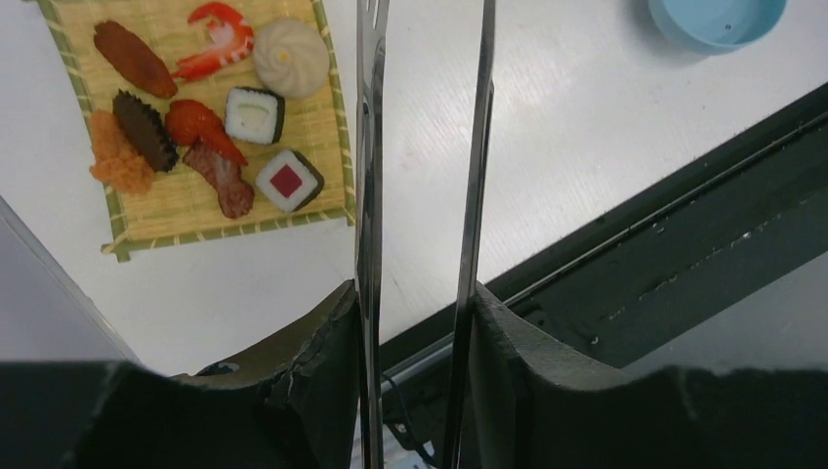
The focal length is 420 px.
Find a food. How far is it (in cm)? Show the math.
Location: (254, 114)
Edge pixels: (226, 111), (283, 119)
Size in the image = sqrt((283 - 226)**2 + (119 - 111)**2) = 58 px
Real size ~ 4.4 cm
Depth = focal length * real size / size in the image = 420 * 4.4 / 58 = 31.9 cm
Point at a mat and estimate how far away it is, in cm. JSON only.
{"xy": [68, 59], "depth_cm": 32.7}
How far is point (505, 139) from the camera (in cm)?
39.1
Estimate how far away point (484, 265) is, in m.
0.417
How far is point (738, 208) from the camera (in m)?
0.427
